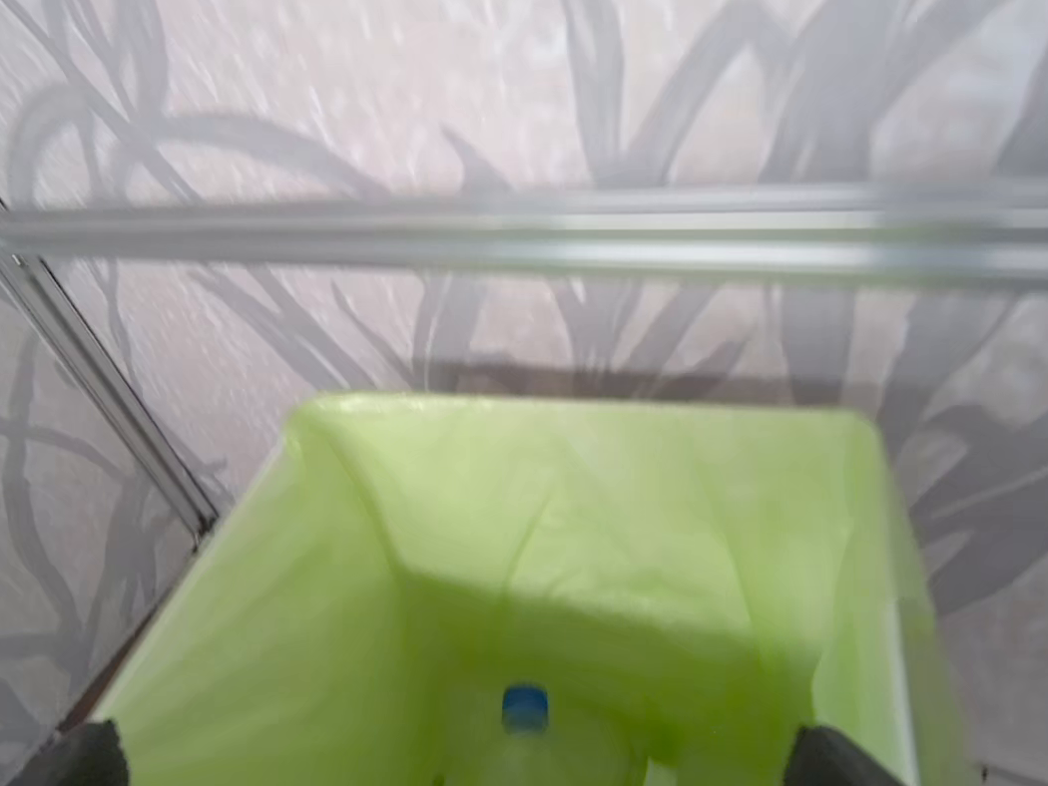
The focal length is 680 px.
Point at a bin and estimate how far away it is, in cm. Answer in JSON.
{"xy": [653, 558], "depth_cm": 37.1}
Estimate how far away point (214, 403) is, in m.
0.692
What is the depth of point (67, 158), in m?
0.543
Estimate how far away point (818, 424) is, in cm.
28.0
